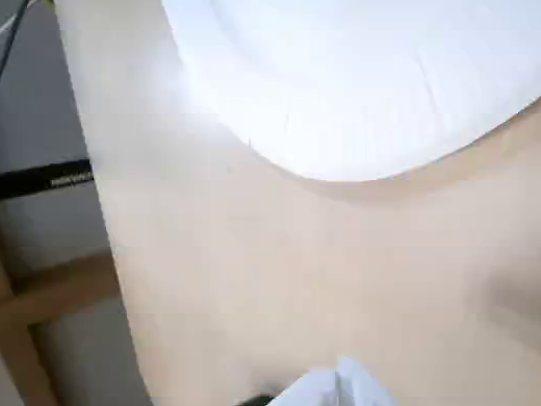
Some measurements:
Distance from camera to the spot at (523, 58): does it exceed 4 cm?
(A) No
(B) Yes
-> B
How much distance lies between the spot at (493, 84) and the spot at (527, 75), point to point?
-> 0.6 cm
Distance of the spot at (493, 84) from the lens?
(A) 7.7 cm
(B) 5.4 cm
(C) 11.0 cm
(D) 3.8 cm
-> A
